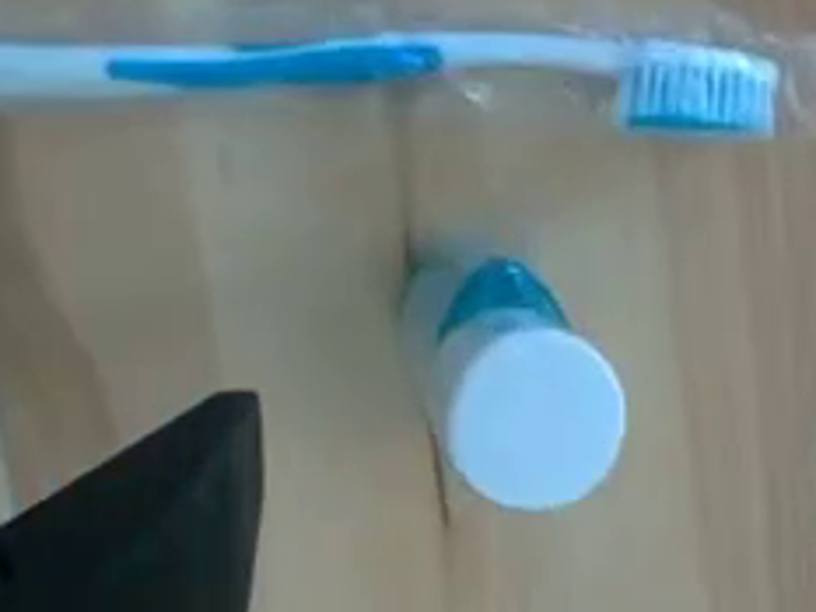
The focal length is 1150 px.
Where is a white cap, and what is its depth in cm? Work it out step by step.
Position in the image: (530, 403)
Endpoints: (436, 417), (625, 417)
Span in pixels = 625 − 436 = 189 px
Actual span ≈ 2.4 cm
Depth = focal length × actual span ÷ span in pixels = 1150 × 2.4 ÷ 189 = 14.6 cm
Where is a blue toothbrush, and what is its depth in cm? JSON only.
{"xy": [695, 89], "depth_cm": 21.6}
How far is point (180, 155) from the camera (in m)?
0.217
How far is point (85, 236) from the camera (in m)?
0.217
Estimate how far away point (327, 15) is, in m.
0.218
